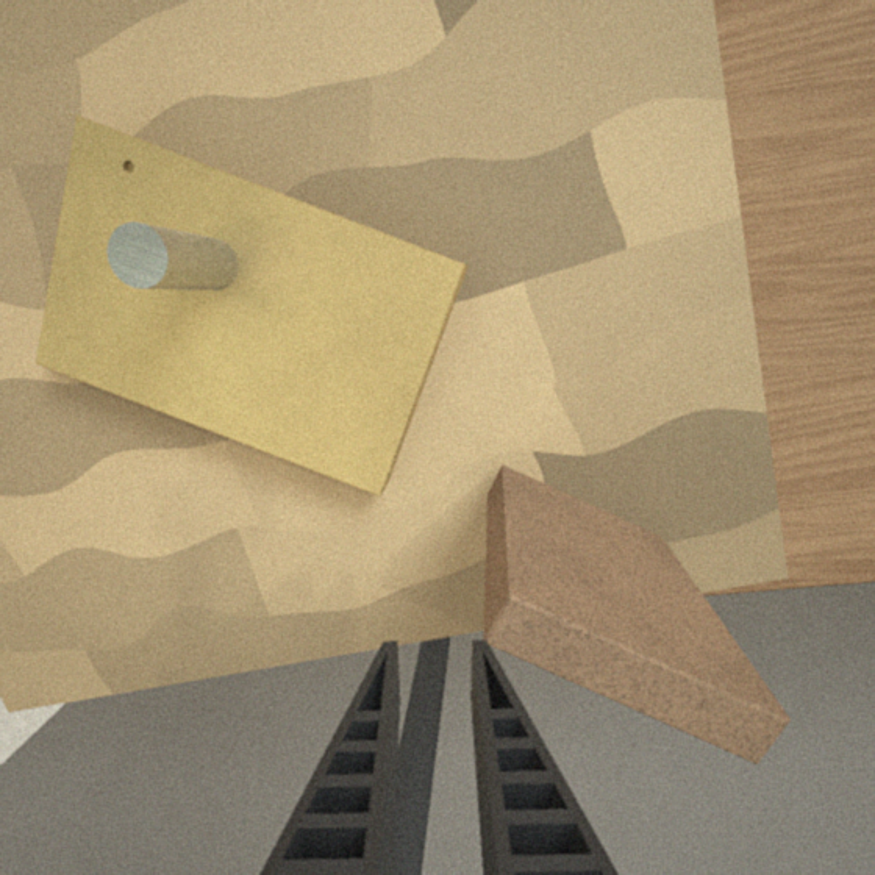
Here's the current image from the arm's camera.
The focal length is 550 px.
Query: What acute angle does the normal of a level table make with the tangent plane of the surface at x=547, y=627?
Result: 90 degrees.
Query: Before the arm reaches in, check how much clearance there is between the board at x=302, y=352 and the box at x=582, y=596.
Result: 0.045 m.
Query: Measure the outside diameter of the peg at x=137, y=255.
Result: 0.020 m.
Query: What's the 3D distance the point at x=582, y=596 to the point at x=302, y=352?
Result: 0.145 m.
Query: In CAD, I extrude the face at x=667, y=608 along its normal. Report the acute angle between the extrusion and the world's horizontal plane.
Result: 0 degrees.
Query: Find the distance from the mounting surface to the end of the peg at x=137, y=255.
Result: 0.051 m.
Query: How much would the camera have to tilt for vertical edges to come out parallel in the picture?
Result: 75 degrees.
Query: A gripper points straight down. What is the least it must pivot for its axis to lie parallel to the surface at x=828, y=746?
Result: 0 degrees.
